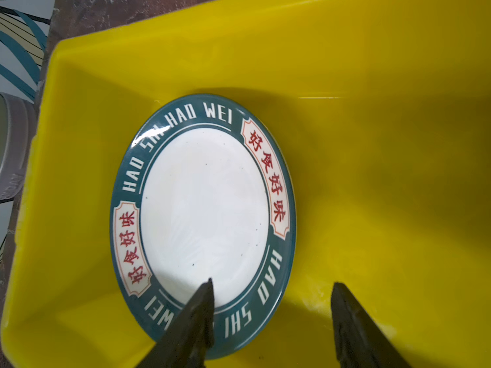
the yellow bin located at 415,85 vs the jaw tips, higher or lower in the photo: higher
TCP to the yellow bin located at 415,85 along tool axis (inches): 3
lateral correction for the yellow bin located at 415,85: right
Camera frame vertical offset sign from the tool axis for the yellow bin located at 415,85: up
